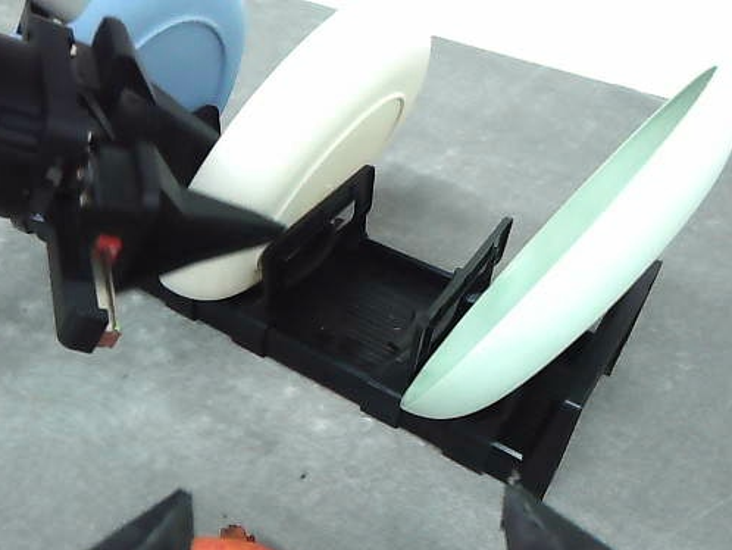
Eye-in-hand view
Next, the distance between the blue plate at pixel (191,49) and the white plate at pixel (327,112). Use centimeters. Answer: 14.8
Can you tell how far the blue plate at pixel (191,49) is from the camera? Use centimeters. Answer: 38.2
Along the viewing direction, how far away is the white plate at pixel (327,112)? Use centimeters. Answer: 28.1
